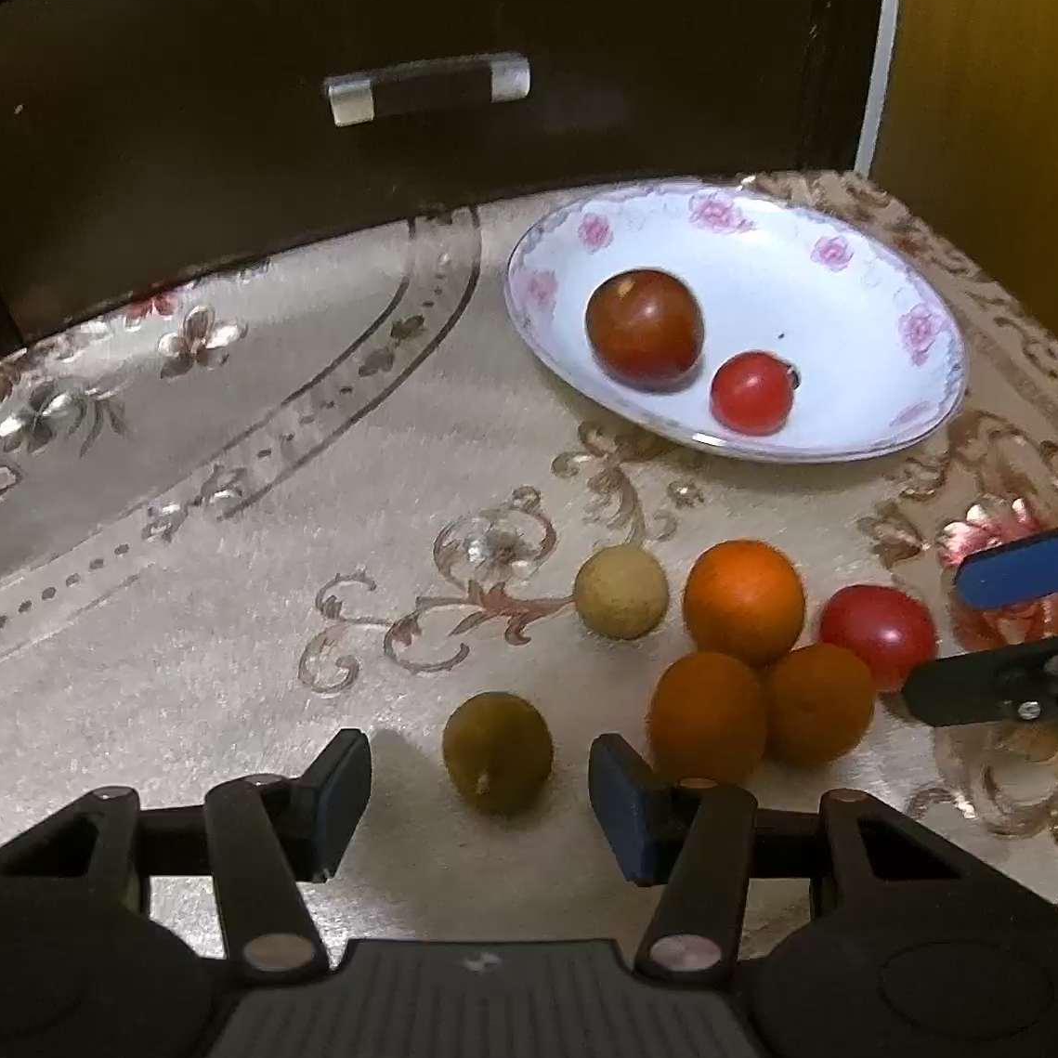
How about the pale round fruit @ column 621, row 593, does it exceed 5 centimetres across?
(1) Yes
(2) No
(2) No

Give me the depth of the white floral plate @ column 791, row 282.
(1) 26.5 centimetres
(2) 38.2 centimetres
(1) 26.5 centimetres

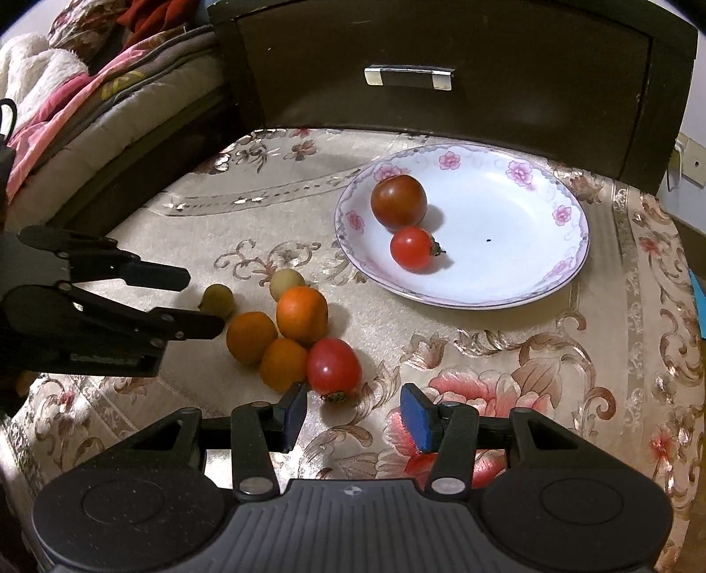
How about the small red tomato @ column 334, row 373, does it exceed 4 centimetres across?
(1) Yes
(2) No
(2) No

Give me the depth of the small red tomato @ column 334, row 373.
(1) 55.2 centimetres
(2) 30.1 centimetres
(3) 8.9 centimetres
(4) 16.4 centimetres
(4) 16.4 centimetres

